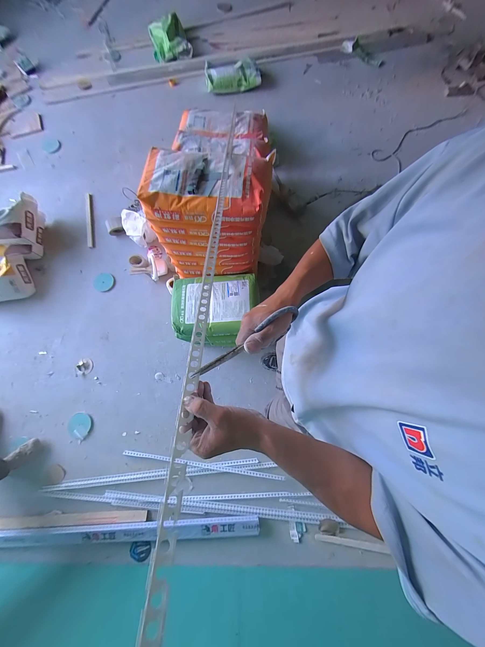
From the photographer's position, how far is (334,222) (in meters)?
0.379

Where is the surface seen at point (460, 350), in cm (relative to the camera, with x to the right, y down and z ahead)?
(16.2, 2.0, 15.6)

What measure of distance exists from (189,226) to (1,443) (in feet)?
5.527

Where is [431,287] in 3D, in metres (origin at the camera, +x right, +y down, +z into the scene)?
(0.170, -0.033, 0.188)

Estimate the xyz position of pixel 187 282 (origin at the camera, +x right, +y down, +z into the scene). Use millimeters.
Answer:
(-306, -225, 1152)

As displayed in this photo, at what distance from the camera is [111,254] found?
5.252 feet

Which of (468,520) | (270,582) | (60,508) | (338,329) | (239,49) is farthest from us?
(239,49)

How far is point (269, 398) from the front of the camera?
1.335 meters

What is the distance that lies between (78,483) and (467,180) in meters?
1.853

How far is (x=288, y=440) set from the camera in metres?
0.287

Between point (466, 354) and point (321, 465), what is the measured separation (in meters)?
0.222

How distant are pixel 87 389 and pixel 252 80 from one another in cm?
263.0

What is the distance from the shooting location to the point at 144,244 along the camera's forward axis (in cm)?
148.3

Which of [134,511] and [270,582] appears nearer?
[270,582]

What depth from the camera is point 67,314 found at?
147.5cm

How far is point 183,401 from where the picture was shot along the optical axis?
284 mm

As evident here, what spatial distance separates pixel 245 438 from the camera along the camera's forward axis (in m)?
0.275

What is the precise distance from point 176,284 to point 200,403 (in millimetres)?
985

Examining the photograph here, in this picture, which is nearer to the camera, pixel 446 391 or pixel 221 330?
pixel 446 391

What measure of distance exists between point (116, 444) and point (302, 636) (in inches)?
47.73

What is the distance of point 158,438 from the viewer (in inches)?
50.13

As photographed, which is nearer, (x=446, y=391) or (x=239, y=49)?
(x=446, y=391)

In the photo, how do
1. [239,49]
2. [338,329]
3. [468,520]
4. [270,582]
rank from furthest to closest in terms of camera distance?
1. [239,49]
2. [270,582]
3. [338,329]
4. [468,520]
